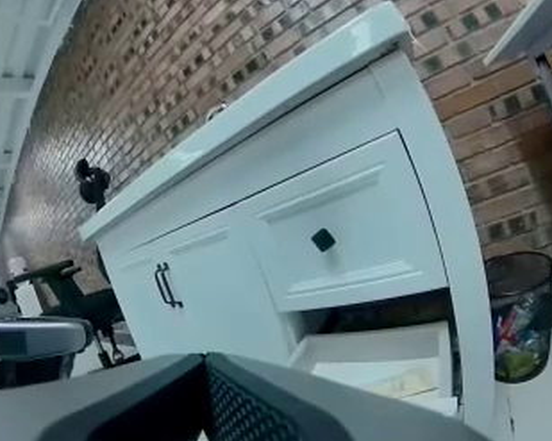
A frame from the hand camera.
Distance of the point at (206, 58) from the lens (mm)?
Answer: 964
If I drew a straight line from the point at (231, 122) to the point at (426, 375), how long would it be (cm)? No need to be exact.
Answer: 49
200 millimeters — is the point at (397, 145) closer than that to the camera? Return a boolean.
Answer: false
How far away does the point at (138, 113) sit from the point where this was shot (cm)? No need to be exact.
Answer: 122
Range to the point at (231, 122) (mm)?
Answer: 416
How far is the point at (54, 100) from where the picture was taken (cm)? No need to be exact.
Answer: 168
